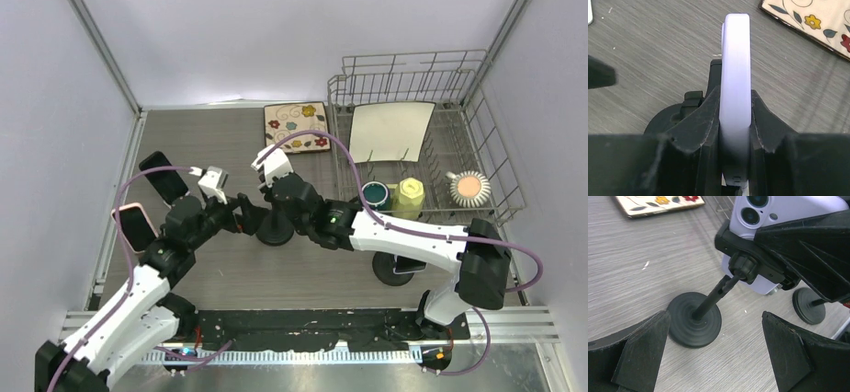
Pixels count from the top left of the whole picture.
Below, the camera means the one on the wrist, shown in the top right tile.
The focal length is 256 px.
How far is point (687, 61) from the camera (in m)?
0.393
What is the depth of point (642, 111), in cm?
35.1
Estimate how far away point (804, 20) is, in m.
0.457
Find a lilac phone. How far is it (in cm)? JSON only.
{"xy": [736, 59], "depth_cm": 10.9}
